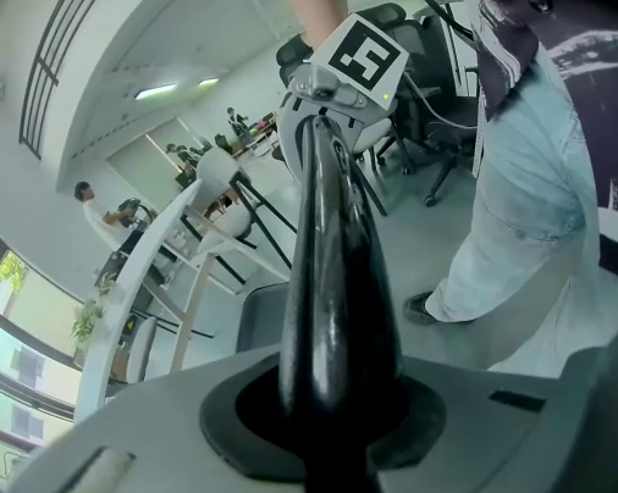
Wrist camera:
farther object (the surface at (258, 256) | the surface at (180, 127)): the surface at (180, 127)
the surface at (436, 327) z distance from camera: 25 inches
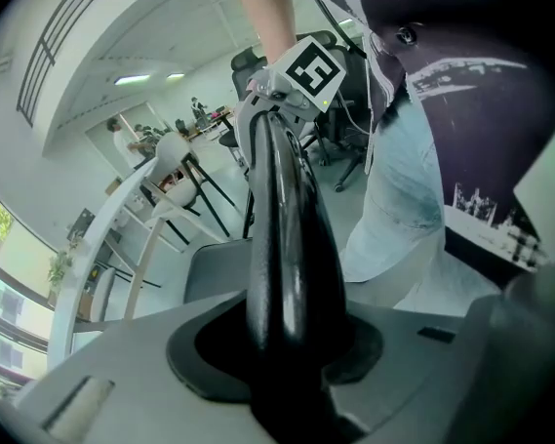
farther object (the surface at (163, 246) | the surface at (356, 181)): the surface at (163, 246)
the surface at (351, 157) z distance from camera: 50 inches
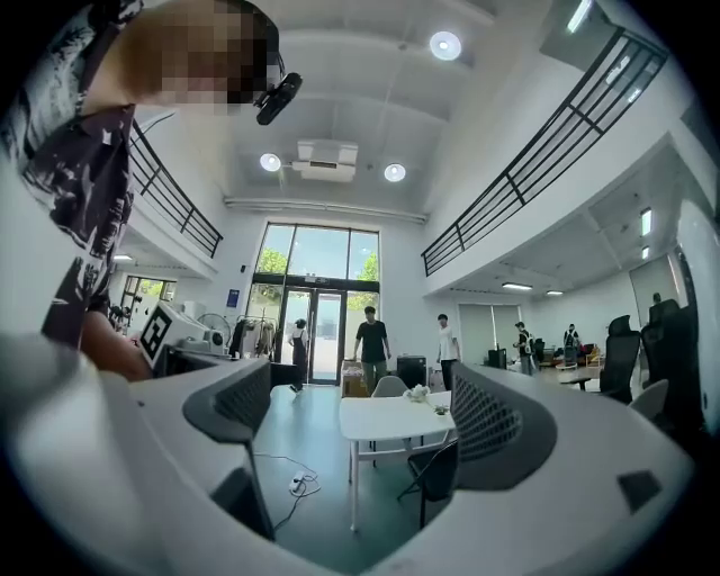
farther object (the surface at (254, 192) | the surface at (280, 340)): the surface at (254, 192)
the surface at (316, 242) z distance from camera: 201 inches
